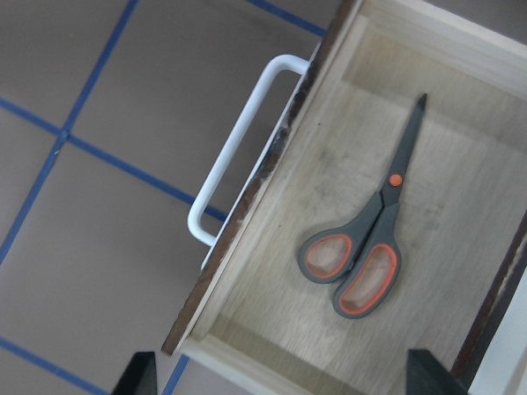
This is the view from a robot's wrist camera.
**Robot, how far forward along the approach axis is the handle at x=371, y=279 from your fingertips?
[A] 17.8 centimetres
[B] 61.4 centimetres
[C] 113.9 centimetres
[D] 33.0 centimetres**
A

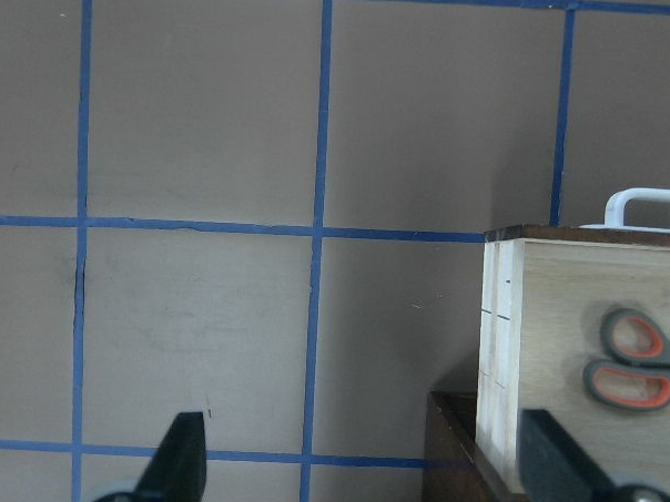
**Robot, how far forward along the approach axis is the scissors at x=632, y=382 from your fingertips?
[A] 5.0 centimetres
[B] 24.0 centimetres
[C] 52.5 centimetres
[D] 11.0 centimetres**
B

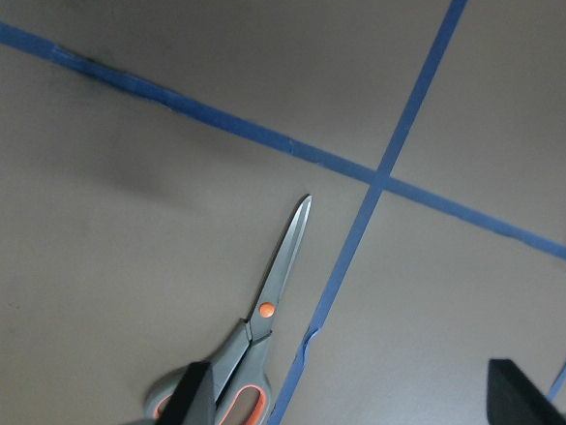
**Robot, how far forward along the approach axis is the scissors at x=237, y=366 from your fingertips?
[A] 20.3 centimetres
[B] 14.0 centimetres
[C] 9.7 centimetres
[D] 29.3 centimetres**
B

